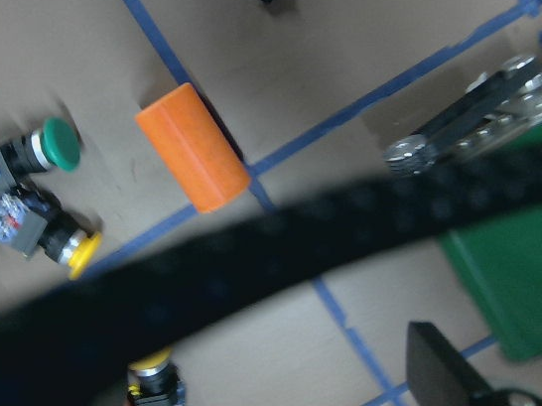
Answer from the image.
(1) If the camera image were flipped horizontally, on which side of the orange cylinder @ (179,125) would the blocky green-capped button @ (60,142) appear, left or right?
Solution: Right.
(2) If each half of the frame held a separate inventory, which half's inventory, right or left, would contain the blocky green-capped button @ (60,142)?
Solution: Left.
